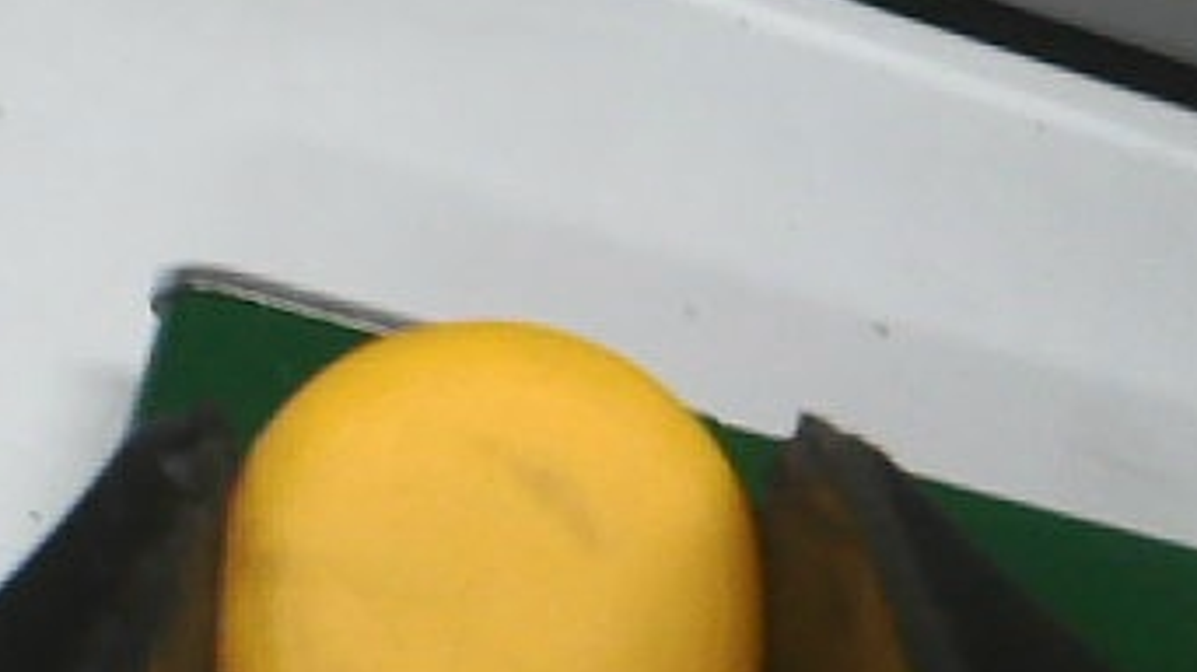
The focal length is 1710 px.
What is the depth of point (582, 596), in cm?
11.4
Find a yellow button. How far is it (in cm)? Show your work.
Position in the image: (488, 589)
Endpoints: (226, 598), (759, 648)
Apparent size = √((759 − 226)² + (648 − 598)²) = 535 px
Real size ≈ 3.6 cm
Depth = focal length × real size / apparent size = 1710 × 3.6 / 535 = 11.5 cm
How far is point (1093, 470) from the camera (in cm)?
44.8
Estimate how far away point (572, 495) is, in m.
0.12
